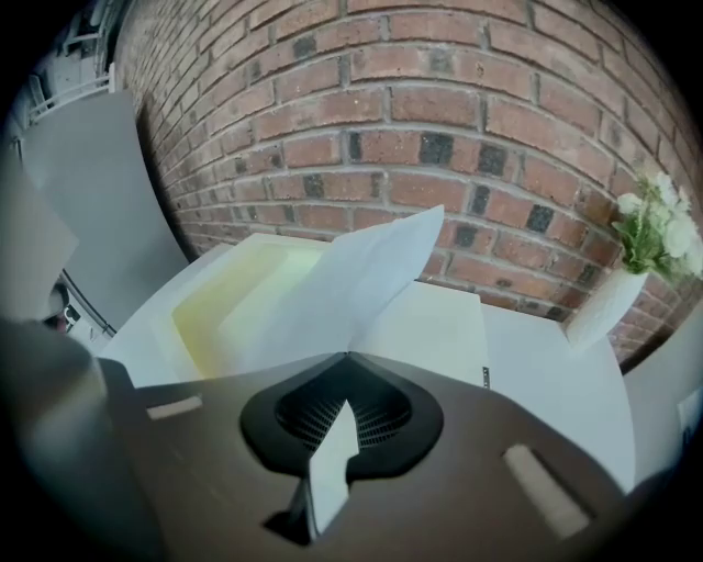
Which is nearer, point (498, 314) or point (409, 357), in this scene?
point (409, 357)

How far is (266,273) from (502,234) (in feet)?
1.488

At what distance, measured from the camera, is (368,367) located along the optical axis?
0.291 feet

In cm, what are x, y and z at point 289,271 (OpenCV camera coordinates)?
(-13.8, -0.8, 35.2)

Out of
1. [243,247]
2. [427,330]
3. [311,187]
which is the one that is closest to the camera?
[427,330]

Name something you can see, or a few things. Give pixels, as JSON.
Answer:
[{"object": "folder", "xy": [237, 292]}, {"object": "sheet", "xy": [330, 296]}]

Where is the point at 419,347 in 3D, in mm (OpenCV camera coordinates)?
(95, 103, 216)

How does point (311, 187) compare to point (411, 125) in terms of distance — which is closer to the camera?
point (411, 125)

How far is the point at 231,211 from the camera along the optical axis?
388mm

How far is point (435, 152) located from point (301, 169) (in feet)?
0.707

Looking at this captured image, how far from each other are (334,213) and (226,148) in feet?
1.000

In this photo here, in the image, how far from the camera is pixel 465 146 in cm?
15.6

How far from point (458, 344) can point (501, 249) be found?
0.169 metres

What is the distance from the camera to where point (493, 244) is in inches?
8.56

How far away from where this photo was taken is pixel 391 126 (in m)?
0.174

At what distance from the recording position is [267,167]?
271 mm

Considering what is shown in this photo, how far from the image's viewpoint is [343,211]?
28.3 centimetres

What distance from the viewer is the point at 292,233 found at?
35.9cm
